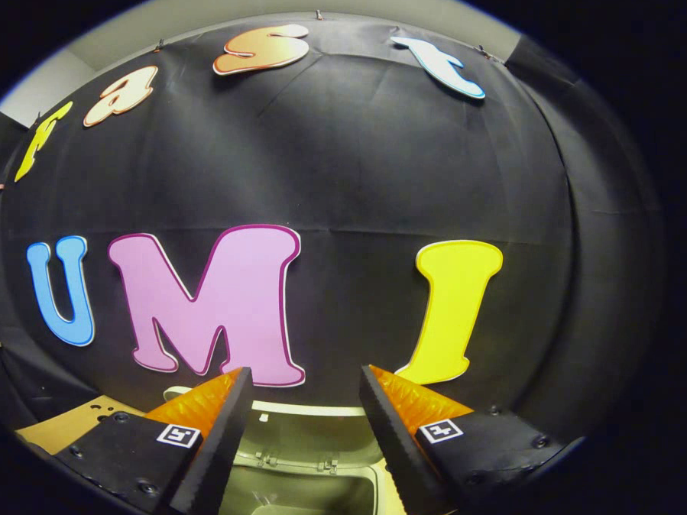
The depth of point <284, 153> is 31.0 centimetres.
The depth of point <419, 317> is 34.4 centimetres.
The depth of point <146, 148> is 28.1 centimetres.
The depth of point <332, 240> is 31.8 centimetres.
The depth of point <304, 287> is 32.3 centimetres.
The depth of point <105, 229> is 27.6 centimetres.
